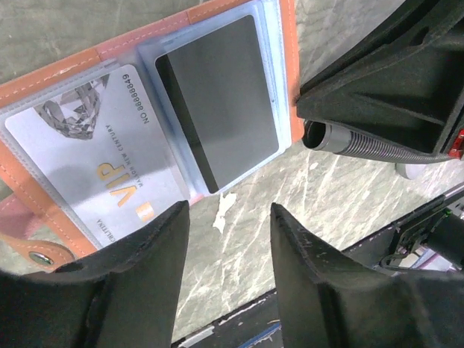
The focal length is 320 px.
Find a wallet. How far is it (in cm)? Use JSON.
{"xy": [130, 131], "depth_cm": 14.7}
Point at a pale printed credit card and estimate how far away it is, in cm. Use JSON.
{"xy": [90, 137], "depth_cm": 13.8}
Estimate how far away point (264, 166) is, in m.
0.227
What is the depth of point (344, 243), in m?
0.360
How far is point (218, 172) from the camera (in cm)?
19.0
